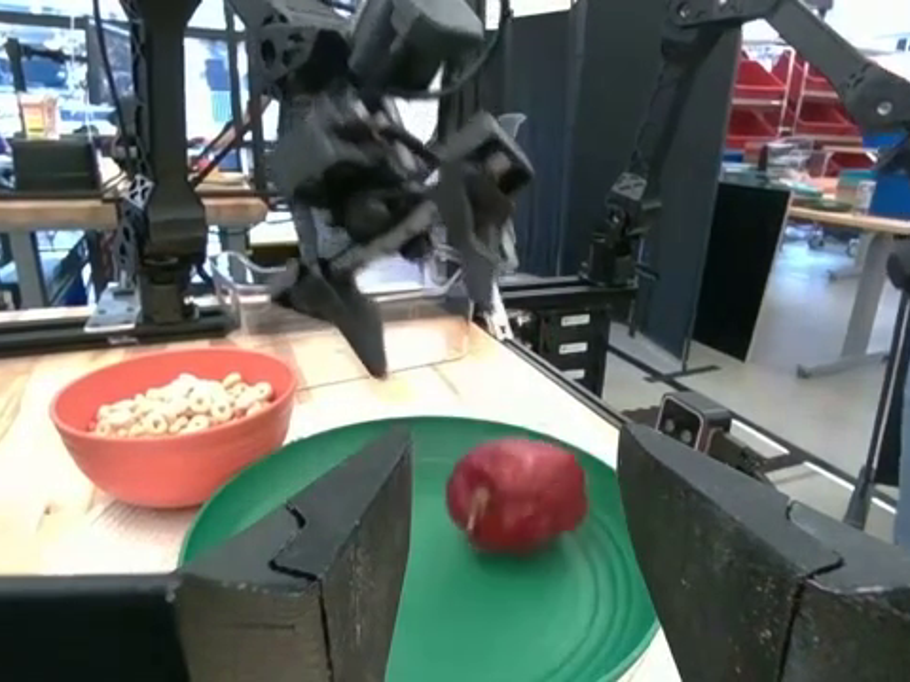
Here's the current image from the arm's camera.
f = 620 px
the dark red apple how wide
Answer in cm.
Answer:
8.0
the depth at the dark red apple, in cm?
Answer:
34.0
